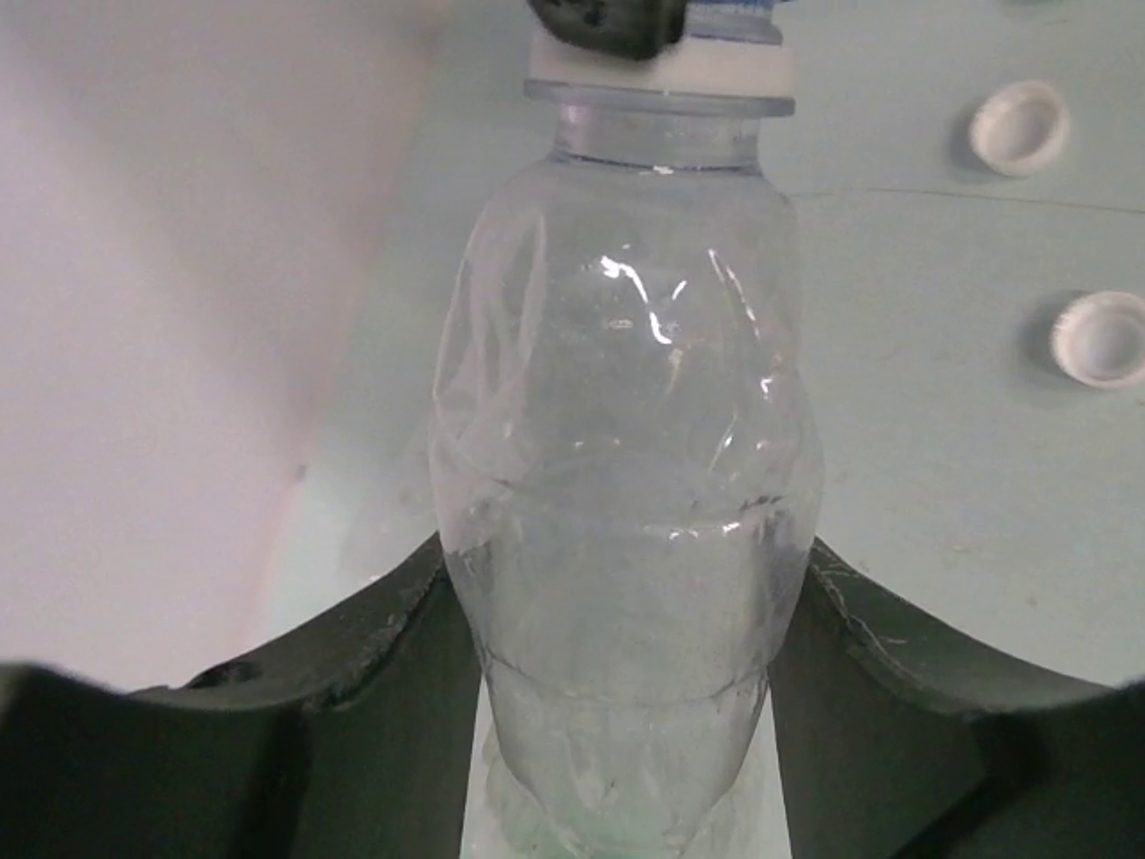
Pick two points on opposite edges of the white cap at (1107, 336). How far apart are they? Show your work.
Real size: about 3.1 cm
Edge pixels: (1107, 292), (1107, 387)
Apparent size = 387 - 292 = 95 px
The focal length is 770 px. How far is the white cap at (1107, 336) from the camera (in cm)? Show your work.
Distance from the camera = focal length * real size / apparent size = 770 * 3.1 / 95 = 25.1 cm
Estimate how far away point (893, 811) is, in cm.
6.3
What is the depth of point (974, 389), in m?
0.285
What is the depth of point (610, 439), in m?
0.083
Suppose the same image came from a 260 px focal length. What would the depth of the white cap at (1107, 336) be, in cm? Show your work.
Distance from the camera = focal length * real size / apparent size = 260 * 3.1 / 95 = 8.5 cm
